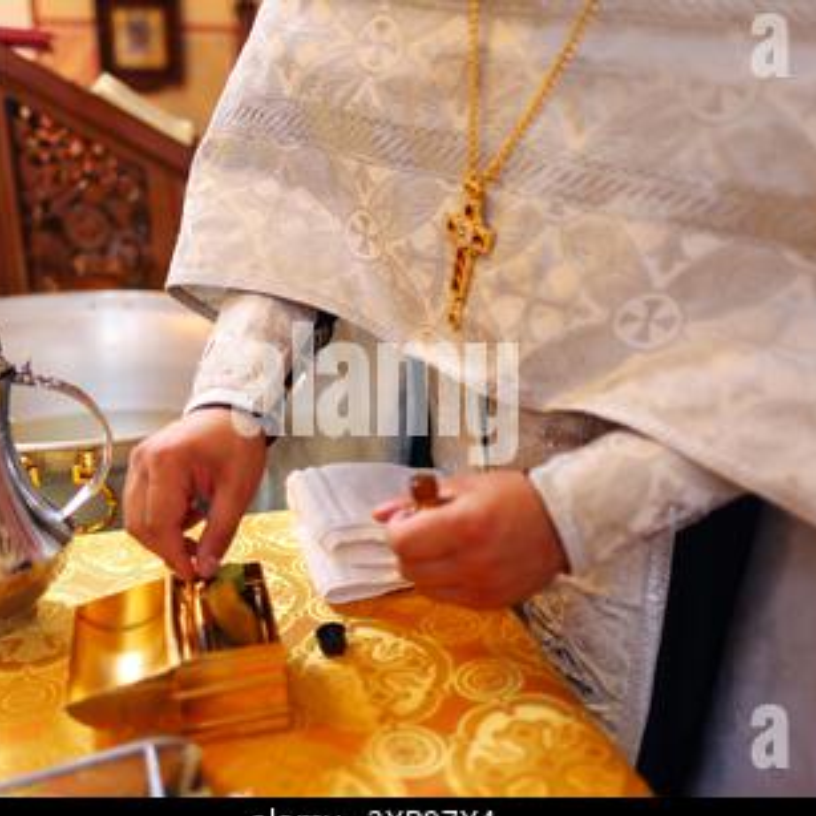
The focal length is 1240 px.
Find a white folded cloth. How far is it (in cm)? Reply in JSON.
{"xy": [346, 527], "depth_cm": 109.5}
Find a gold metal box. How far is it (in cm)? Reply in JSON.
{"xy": [176, 663], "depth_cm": 90.2}
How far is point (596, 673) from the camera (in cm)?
105.1
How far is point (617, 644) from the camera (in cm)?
103.3
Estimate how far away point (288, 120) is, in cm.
115.6
